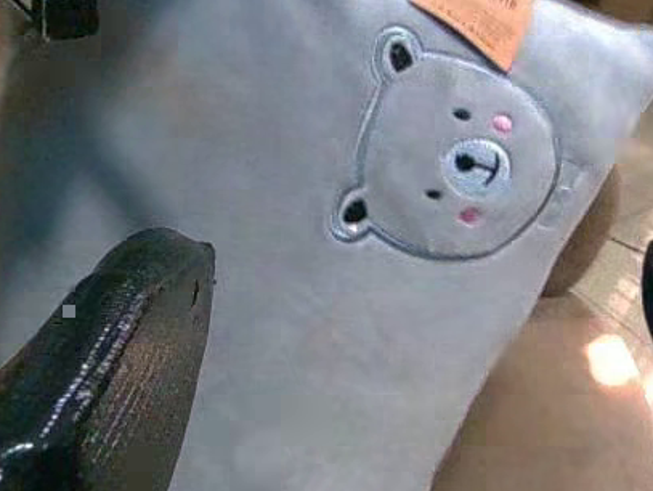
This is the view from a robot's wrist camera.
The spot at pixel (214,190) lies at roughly 24.4 cm from the camera.
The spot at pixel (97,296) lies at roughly 7.5 cm from the camera.
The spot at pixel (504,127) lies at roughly 21.9 cm from the camera.
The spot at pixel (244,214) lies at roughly 24.3 cm from the camera.
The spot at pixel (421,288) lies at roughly 23.9 cm from the camera.
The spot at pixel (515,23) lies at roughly 21.9 cm from the camera.
